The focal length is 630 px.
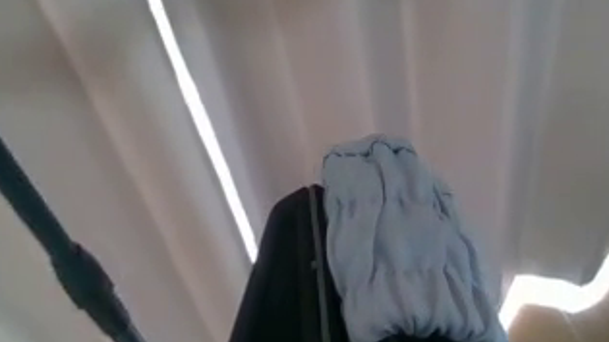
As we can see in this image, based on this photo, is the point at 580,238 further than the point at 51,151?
Yes

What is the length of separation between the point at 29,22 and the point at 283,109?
0.996ft

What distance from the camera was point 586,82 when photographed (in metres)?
0.890

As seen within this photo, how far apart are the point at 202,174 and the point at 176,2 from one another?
24.7 cm

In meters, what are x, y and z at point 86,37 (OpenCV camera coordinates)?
(-0.236, -0.143, 0.686)

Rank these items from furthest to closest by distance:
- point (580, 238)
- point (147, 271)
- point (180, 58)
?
point (580, 238) → point (147, 271) → point (180, 58)

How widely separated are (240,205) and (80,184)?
21.5 centimetres

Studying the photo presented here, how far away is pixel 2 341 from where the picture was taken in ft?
3.213

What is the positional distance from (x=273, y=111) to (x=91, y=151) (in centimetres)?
22.9

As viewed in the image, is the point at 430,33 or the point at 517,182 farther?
the point at 517,182

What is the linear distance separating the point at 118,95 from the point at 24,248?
286 millimetres

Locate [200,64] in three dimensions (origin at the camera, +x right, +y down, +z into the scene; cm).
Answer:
(-12.0, -12.0, 72.9)

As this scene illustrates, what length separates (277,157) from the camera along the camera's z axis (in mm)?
846

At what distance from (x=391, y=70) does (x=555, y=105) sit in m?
0.265

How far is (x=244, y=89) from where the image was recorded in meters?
0.768

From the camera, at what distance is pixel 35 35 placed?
2.175 feet

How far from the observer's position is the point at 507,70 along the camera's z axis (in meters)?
0.845

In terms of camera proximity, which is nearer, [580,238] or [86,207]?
[86,207]

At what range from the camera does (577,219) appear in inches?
42.47

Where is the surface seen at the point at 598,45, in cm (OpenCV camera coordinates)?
(38.3, -16.3, 85.2)

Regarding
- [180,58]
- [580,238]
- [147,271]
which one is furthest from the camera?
[580,238]

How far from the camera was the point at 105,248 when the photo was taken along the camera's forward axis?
883mm

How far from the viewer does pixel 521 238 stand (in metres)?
1.079
